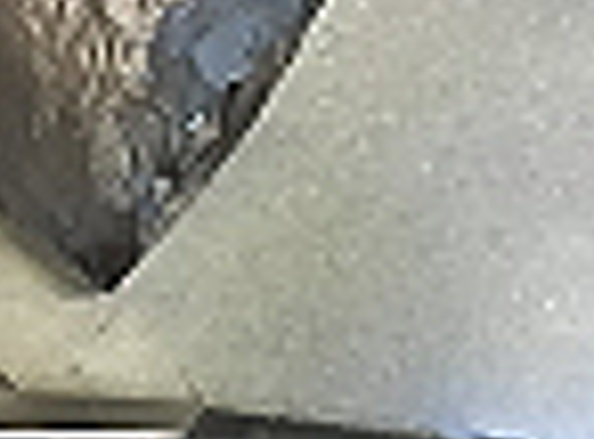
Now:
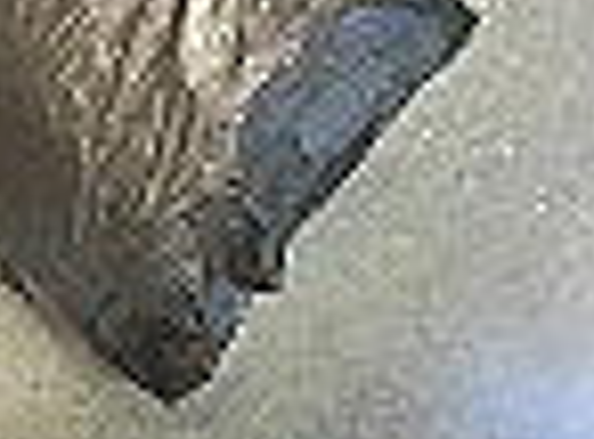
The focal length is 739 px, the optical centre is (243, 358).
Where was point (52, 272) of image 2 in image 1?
[21, 173]
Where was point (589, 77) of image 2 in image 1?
[456, 61]
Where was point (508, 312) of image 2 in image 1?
[403, 249]
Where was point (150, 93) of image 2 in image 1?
[85, 22]
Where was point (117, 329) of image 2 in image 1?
[72, 216]
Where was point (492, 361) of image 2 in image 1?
[393, 289]
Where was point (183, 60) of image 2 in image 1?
out of view
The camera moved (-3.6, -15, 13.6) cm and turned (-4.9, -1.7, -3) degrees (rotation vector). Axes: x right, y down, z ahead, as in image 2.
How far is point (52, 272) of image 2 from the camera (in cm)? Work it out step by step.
In image 1: (21, 173)
Lens distortion: small
With the camera's turn undone = (21, 173) rotated by (4.9, 1.7, 3) degrees = (51, 95)
Shift in y = 95 − 272 = -177 px
Pixels from centre = 95 − 358 = -263 px
Depth = (focal length × move down − pixels from centre × move ahead) ÷ shift = (739 × (-15) − (-263) × 13.6) ÷ (-177) = (-11085 − (-3576.8)) ÷ (-177) = -7508.2 ÷ (-177) = 42.4 cm
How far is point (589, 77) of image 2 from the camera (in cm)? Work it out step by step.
In image 1: (456, 61)
Lens distortion: small
With the camera's turn undone = (456, 61) rotated by (4.9, 1.7, 3) degrees = (507, -6)
Shift in y = -6 − 77 = -83 px
Pixels from centre = -6 − 358 = -364 px
Depth = (focal length × move down − pixels from centre × move ahead) ÷ shift = (739 × (-15) − (-364) × 13.6) ÷ (-83) = (-11085 − (-4950.4)) ÷ (-83) = -6134.6 ÷ (-83) = 73.9 cm
